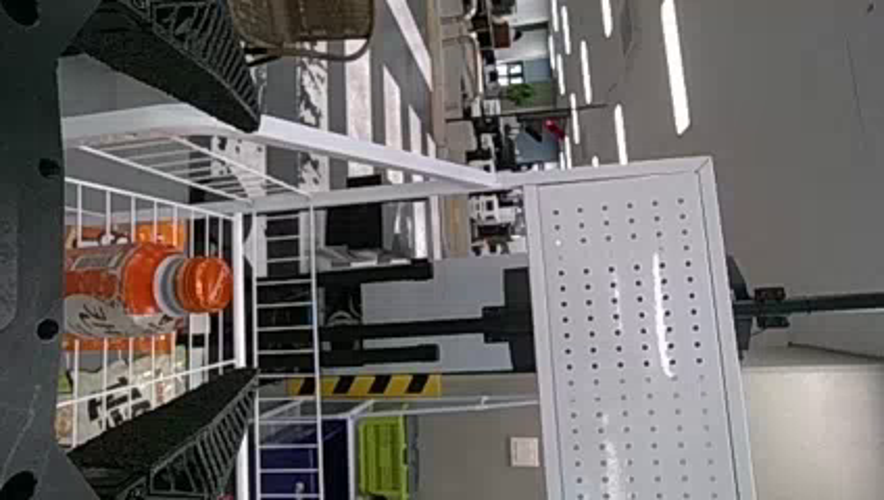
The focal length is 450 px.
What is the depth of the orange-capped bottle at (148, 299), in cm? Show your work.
True size ≈ 5.9 cm
Edges: (148, 244), (148, 334)
Size in the image = 334 - 244 = 90 px
Distance = focal length × true size / size in the image = 450 × 5.9 / 90 = 29.5 cm
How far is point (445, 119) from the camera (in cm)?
679.4
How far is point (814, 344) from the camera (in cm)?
229.9
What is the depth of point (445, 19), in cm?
723.0
